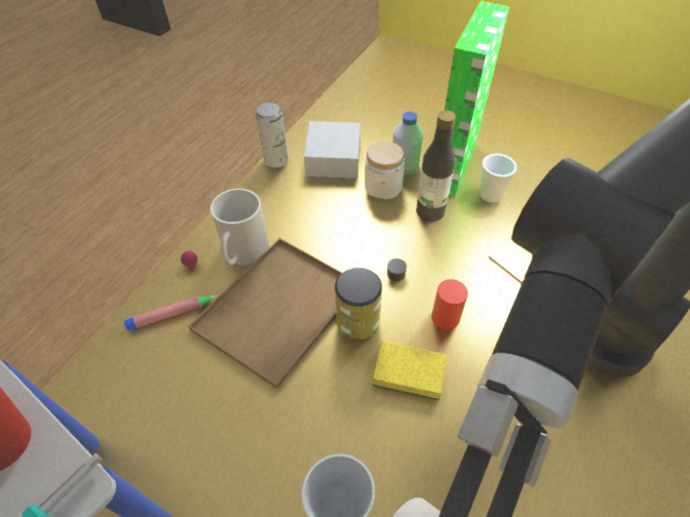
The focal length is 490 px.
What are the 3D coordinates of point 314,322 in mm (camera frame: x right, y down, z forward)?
(-50, 108, 842)

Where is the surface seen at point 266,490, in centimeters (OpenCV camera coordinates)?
(-10.6, 31.6, 68.1)

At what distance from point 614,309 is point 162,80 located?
8.555 feet

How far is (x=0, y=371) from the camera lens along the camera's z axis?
0.543 meters

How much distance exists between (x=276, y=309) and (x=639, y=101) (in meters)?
1.088

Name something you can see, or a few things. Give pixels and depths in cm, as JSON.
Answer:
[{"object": "cylinder", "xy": [396, 269], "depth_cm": 88.4}, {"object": "can", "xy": [271, 134], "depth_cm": 101.8}, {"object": "box", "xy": [471, 81], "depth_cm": 82.5}]

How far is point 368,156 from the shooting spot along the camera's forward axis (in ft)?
3.179

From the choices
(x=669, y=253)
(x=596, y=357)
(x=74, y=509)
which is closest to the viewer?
(x=74, y=509)

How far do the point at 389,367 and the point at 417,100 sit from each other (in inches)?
29.99

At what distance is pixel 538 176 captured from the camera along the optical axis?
1.066 meters

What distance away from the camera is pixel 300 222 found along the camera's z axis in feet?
3.251

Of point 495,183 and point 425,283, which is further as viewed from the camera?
point 495,183

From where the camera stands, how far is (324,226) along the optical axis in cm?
98.3

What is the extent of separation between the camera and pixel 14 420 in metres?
0.467

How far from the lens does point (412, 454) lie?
2.310ft

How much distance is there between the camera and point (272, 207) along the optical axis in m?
1.017

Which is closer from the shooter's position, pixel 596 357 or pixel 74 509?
pixel 74 509

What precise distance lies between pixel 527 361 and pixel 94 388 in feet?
2.208
